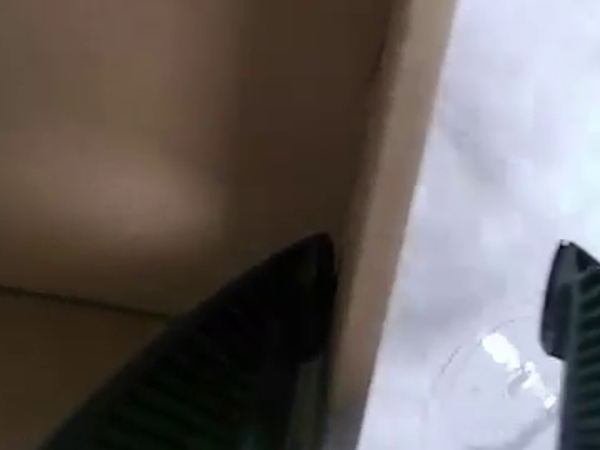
How far back from the lens is pixel (154,99)? No need to be exact.

146 mm

depth from camera for pixel (579,325)
No need to be exact.

106 mm

From where this photo was taken, how far away is pixel (4,40)? No need to be exact.

145 mm

Estimate depth: pixel (84,34). No need to be exact.

143 mm

How far away from the viewer does pixel (37,168) sit? No need to be exact.

155 mm

Straight-line distance, pixel (37,168) to pixel (84,34)? No need to be exact.

29 mm

How far into the scene is pixel (119,211), counting from the camera? No need to be exact.

156 mm

So how far is pixel (4,40) from pixel (154,99)? No need to be exact.

29 mm

